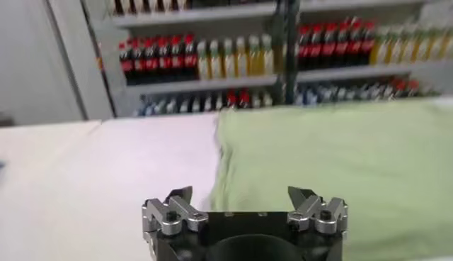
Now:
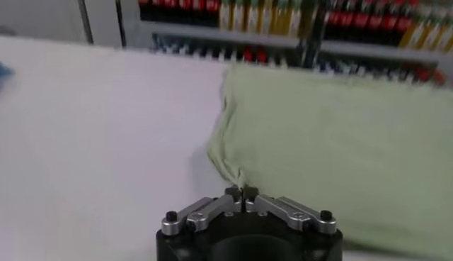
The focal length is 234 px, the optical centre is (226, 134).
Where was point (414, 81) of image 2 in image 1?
[393, 92]
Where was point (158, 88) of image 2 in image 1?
[145, 149]
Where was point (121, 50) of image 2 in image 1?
[108, 119]
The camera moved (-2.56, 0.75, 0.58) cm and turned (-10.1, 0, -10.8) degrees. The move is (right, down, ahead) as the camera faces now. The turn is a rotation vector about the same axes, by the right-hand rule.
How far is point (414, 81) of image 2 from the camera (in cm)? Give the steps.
Match in image 1: (393, 92)
Lens distortion: small
Corrected for the turn = (393, 92) rotated by (10.1, 0, 10.8) degrees = (408, 82)
Parallax in x = 408 - 414 = -6 px, too small to triangulate
Estimated depth ≈ 127.5 cm
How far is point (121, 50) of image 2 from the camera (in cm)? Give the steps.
Match in image 1: (108, 119)
Lens distortion: small
Corrected for the turn = (108, 119) rotated by (10.1, 0, 10.8) degrees = (113, 54)
Parallax in x = 113 - 121 = -8 px, too small to triangulate
Estimated depth ≈ 62.7 cm
